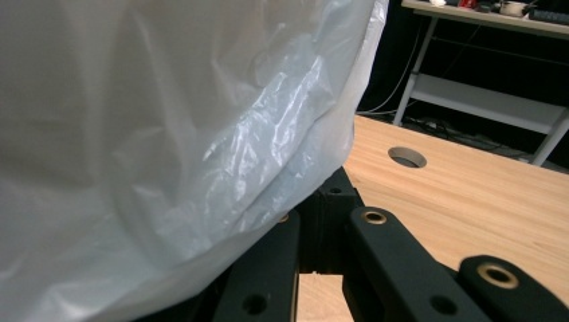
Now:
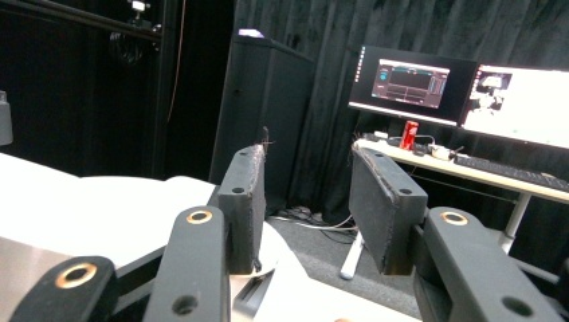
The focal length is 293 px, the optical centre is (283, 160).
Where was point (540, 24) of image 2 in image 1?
out of view
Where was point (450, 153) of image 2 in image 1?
[524, 7]
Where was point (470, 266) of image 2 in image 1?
on the gripper
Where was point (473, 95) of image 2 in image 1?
out of view
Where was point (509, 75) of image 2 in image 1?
out of view
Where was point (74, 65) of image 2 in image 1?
out of view
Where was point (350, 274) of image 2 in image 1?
hidden
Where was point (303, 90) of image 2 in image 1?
out of view
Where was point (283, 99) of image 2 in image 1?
out of view
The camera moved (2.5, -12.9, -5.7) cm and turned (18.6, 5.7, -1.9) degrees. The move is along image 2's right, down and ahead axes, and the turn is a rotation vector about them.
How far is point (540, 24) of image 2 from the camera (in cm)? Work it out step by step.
Match in image 1: out of view, so can't triangulate
Estimated depth ≈ 155.9 cm
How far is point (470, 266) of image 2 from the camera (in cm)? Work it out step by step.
Match in image 1: it moves with the camera, so can't triangulate
Estimated depth ≈ 5.5 cm
